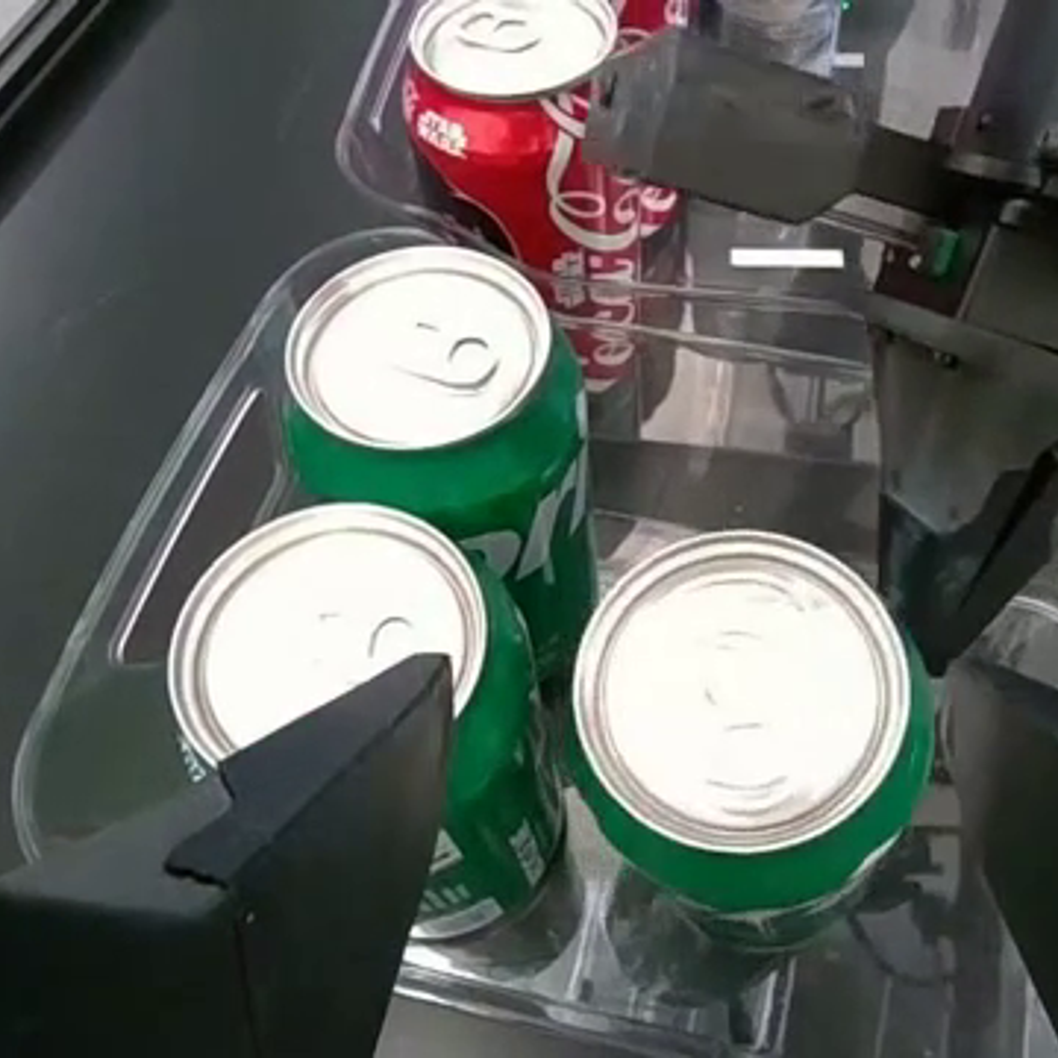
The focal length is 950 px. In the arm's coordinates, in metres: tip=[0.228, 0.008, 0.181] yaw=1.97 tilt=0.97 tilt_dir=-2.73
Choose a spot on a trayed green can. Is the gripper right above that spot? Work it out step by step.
Trayed green can: pixel (753, 695)
Spot straight below the gripper: (688, 832)
Offset right in the picture ≈ 0.012 m
Offset up in the picture ≈ 0.021 m
Picture right, in the arm's axes = (cos(yaw), sin(yaw)) = (cos(1.97), sin(1.97)) = (-0.389, 0.921)
Picture up, in the arm's axes = (-sin(yaw), cos(yaw)) = (-0.921, -0.389)
Move = offset right · picture right + offset up · picture up = 0.012 · (-0.389, 0.921) + 0.021 · (-0.921, -0.389) = (-0.024, 0.003) m
Goal = tip + move = (0.228, 0.008) + (-0.024, 0.003) = (0.204, 0.011) m
Distance to move = √((-0.024)² + 0.003²) = 0.024 m
Lined up (within 0.02 m)? 0.024 ≥ 0.02, so no
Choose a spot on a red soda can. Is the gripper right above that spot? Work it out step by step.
Red soda can: pixel (504, 54)
Spot straight below the gripper: (688, 832)
Offset right in the picture ≈ -0.039 m
Offset up in the picture ≈ 0.194 m
Picture right, in the arm's axes = (cos(yaw), sin(yaw)) = (cos(1.97), sin(1.97)) = (-0.389, 0.921)
Picture up, in the arm's axes = (-sin(yaw), cos(yaw)) = (-0.921, -0.389)
Move = offset right · picture right + offset up · picture up = -0.039 · (-0.389, 0.921) + 0.194 · (-0.921, -0.389) = (-0.164, -0.111) m
Goal = tip + move = (0.228, 0.008) + (-0.164, -0.111) = (0.064, -0.103) m
Distance to move = √((-0.164)² + (-0.111)²) = 0.198 m
Lined up (within 0.02 m)? 0.198 ≥ 0.02, so no
